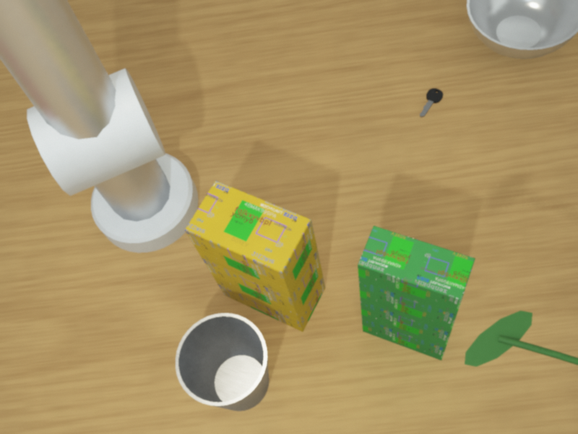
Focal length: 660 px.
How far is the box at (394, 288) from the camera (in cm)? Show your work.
True size ≈ 8.6 cm
Edge pixels: (358, 276), (458, 309)
Size in the image = sqrt((458 - 358)^2 + (309 - 276)^2) = 105 px
Distance = focal length * true size / size in the image = 660 * 8.6 / 105 = 54.1 cm
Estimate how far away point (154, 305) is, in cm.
74.3
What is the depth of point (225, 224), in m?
0.582
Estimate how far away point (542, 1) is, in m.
0.850
